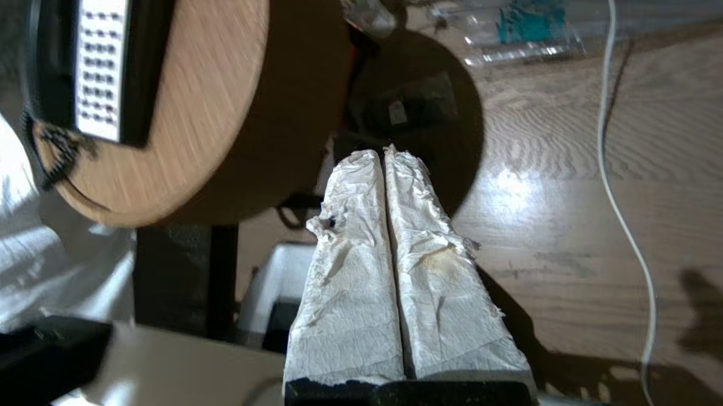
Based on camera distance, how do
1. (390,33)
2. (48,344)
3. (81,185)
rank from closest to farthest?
(48,344) → (81,185) → (390,33)

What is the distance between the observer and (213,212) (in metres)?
0.504

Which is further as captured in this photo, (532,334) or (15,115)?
(532,334)

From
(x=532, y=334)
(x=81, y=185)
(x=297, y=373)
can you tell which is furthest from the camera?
(x=532, y=334)

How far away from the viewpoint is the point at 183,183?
45.6 centimetres

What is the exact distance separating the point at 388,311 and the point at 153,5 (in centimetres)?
48.2

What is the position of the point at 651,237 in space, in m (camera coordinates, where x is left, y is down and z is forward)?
(-0.488, 0.058, 0.782)

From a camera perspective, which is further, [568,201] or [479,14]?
[568,201]

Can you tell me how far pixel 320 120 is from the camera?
51.8 cm

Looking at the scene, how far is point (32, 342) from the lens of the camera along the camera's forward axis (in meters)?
0.306

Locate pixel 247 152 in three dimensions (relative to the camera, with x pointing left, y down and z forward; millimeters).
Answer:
(114, -50, 446)

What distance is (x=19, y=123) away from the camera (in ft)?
2.177

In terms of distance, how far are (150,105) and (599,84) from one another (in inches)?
29.12

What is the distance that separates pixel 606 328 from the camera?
0.815 metres

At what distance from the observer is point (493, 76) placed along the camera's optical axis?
0.898 metres

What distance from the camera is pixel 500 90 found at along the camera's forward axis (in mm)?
890

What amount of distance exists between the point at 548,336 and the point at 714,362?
24.5cm

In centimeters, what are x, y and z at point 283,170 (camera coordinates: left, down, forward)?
(9.0, -3.7, 51.6)

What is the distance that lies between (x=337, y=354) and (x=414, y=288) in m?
0.019

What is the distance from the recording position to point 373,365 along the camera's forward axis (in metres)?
0.071

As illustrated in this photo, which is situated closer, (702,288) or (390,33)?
(702,288)

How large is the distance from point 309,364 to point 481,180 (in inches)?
34.36

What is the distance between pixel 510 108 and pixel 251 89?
61.6 centimetres
